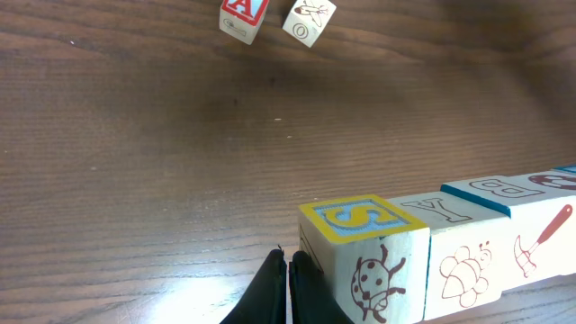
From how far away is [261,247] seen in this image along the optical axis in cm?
24.0

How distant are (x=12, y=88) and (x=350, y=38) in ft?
0.892

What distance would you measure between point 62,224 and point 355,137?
24.0 centimetres

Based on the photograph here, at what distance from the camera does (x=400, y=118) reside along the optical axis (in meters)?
0.284

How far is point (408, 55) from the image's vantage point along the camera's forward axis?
0.961ft

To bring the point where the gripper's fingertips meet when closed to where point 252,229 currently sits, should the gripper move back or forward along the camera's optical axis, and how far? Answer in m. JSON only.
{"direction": "forward", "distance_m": 0.143}

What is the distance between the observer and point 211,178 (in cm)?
23.3

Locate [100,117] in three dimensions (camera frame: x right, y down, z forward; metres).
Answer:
(-0.141, -0.034, 0.216)

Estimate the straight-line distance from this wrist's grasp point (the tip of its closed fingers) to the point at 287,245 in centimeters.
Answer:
15.4

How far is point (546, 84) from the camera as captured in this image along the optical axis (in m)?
0.341

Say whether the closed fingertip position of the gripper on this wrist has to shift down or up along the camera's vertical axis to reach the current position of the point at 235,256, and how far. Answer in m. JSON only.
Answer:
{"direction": "down", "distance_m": 0.041}

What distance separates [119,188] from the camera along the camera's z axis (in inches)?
8.49

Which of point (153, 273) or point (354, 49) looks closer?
point (153, 273)

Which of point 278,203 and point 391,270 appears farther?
point 278,203

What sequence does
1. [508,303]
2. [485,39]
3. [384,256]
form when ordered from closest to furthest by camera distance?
[384,256], [508,303], [485,39]

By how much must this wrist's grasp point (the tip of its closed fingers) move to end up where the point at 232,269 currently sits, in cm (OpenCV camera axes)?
(-4.4, 5.1, 13.7)

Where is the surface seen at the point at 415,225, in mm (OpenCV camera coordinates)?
(36, 18, 84)

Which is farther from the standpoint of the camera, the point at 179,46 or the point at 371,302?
the point at 179,46

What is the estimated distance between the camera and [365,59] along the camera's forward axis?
28.0cm

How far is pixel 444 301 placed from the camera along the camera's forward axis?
0.092 metres

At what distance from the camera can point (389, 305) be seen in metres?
0.085

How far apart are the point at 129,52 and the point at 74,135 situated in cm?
7.5

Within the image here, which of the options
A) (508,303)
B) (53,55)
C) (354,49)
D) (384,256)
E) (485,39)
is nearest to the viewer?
(384,256)

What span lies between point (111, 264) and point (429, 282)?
21.4 centimetres

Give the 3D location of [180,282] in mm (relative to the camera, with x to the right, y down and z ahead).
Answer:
(-83, 91, 221)

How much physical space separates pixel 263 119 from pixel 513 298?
31.9 cm
